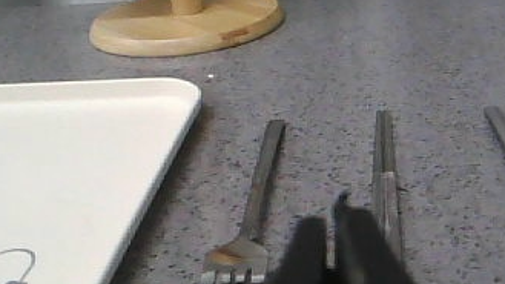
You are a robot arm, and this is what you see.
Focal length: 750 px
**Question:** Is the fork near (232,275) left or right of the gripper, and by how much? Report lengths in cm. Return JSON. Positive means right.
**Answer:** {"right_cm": -3.5}

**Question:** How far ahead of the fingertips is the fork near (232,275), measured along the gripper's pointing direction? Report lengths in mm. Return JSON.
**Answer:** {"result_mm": 123}

